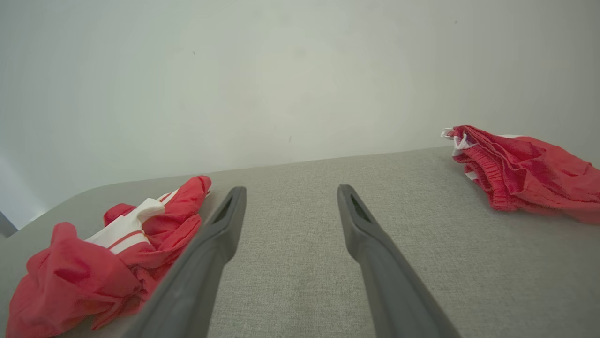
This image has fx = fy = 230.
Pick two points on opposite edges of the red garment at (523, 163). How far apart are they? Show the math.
Actual span ≈ 8.0 cm
Edge pixels: (515, 210), (529, 137)
Span in the image = √((529 - 515)² + (210 - 137)²) = 74 px
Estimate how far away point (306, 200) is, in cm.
33.2
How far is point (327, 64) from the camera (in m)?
0.53
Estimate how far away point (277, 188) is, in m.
0.38
